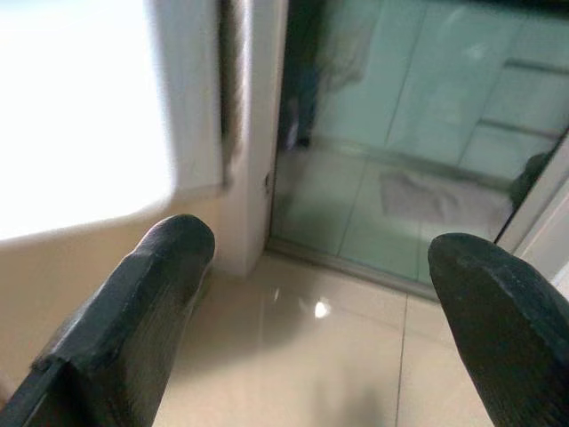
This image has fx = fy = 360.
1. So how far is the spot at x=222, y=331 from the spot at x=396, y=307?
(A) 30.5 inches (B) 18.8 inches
B
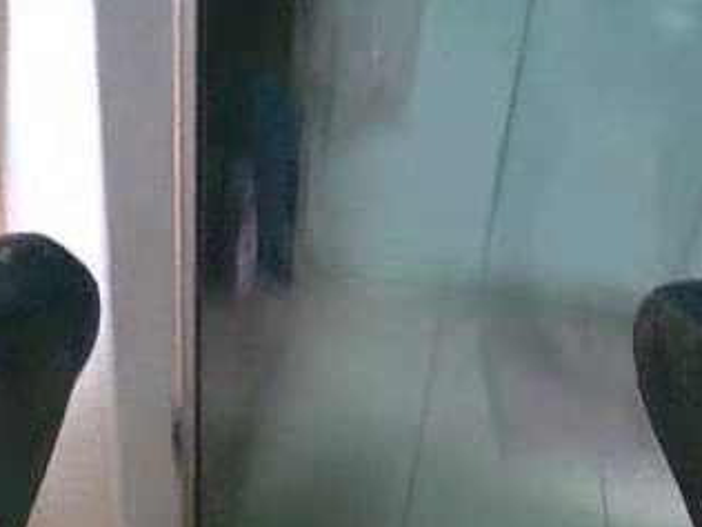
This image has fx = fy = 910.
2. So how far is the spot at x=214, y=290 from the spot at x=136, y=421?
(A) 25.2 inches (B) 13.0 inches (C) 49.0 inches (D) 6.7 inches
D
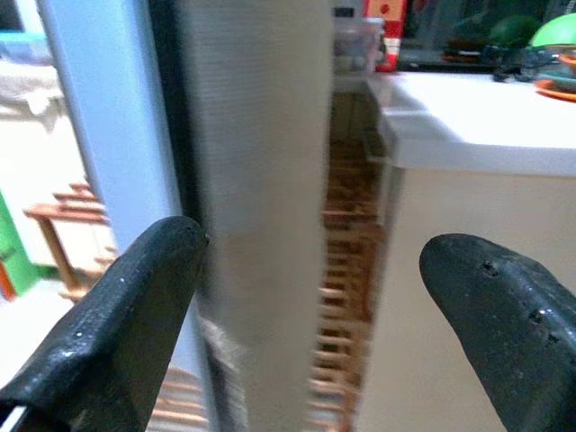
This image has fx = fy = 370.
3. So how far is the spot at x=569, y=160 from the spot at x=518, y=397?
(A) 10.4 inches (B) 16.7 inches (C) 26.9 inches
B
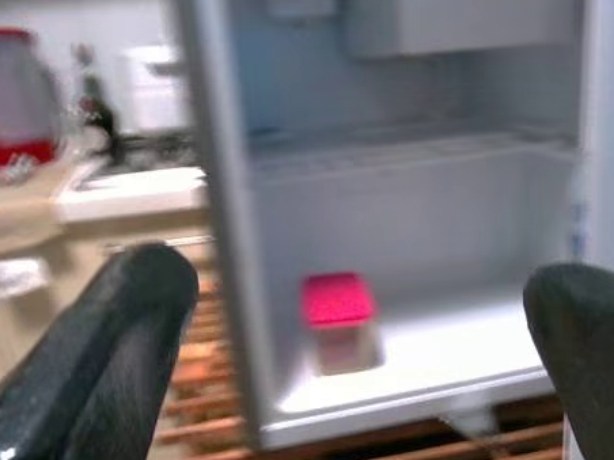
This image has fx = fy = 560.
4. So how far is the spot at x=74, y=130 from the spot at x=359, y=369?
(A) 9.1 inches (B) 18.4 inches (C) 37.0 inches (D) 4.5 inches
C
